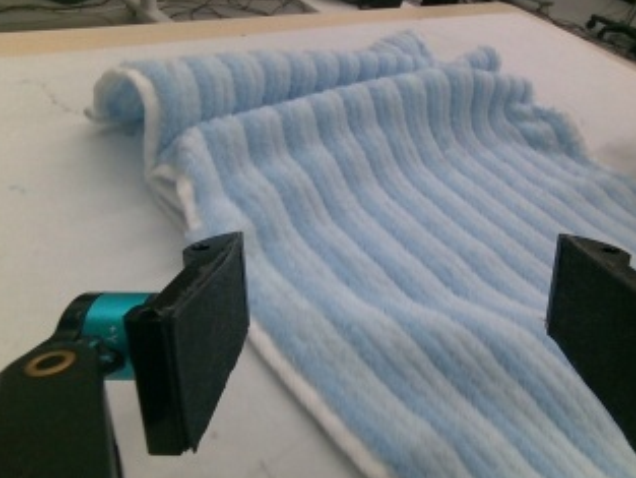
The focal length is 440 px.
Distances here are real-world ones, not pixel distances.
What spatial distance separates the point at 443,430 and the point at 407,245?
8.4cm

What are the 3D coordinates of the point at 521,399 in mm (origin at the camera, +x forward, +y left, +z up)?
(155, -74, -59)

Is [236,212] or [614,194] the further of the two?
[614,194]

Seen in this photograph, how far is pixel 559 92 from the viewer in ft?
1.23

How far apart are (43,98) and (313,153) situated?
144 mm

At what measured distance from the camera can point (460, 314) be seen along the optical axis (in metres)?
0.18

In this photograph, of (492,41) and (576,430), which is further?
(492,41)

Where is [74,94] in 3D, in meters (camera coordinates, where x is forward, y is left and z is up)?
(0.245, 0.129, 0.077)

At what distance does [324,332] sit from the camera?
16.3 cm

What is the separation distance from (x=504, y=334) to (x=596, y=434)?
0.05 metres

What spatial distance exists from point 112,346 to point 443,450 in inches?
4.29

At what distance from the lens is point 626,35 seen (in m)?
2.80

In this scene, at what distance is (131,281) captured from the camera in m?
0.17

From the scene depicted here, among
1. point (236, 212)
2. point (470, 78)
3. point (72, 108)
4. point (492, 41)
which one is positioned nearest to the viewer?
point (236, 212)

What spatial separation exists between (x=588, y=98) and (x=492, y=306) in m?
0.30

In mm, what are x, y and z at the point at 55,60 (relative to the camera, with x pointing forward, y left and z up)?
(267, 151, 103)

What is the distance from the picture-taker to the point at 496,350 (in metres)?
0.17

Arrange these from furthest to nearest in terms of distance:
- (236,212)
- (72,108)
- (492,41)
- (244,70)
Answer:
(492,41)
(72,108)
(244,70)
(236,212)

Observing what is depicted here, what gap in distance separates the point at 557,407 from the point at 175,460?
130 mm

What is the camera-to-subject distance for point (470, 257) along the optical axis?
201 mm

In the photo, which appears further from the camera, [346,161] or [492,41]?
[492,41]

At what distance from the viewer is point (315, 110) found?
21.8 centimetres

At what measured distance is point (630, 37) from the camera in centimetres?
278.4
